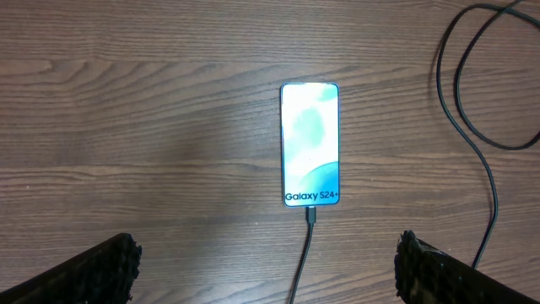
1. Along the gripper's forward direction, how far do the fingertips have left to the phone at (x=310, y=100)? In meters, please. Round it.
0.27
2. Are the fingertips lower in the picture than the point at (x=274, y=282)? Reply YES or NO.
NO
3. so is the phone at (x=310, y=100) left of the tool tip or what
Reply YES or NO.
NO
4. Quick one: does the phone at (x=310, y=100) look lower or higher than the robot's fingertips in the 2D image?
higher
